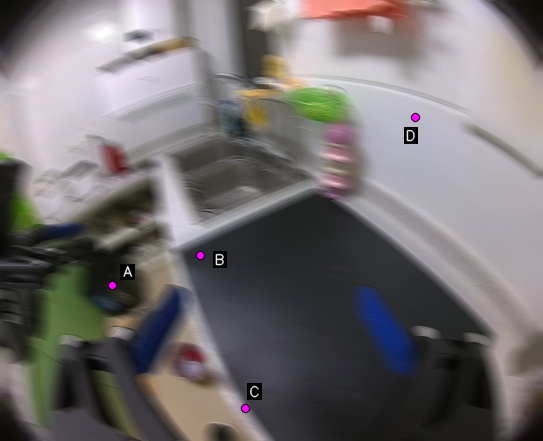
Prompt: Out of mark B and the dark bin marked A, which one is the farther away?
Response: dark bin marked A

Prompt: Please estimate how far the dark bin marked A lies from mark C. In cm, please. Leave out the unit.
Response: 123.7

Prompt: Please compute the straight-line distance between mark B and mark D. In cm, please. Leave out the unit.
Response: 58.6

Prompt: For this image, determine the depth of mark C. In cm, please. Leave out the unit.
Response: 23.2

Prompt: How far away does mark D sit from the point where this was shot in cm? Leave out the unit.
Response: 32.8

